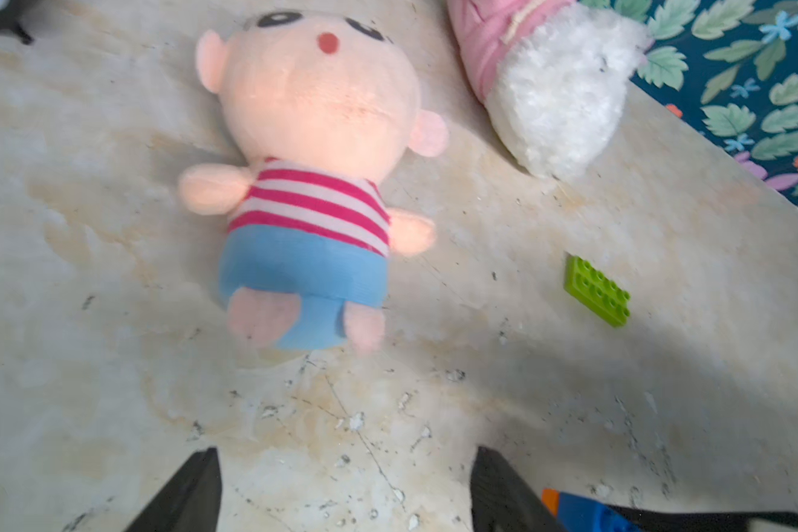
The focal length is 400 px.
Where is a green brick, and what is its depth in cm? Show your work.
Position in the image: (587, 285)
Edge pixels: (566, 268), (628, 316)
Size in the image = √((628 − 566)² + (316 − 268)²) = 78 px
Real size ≈ 6.9 cm
Depth = focal length × real size / size in the image = 400 × 6.9 / 78 = 35.4 cm
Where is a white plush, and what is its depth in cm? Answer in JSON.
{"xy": [555, 103], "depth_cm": 28.5}
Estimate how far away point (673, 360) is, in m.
0.373
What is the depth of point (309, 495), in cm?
20.5
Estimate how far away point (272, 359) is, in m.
0.220
